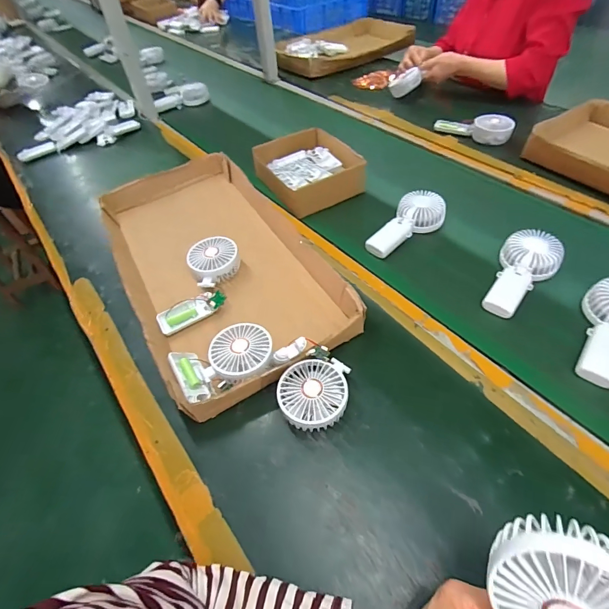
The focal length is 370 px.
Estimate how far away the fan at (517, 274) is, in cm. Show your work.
Opposite edges: (542, 231), (503, 318)
True size ≈ 15.1 cm
Size in pixels = √((542 - 503)² + (318 - 231)²) = 95 px
Depth = focal length · true size / size in pixels = 370 · 15.1 / 95 = 58.8 cm
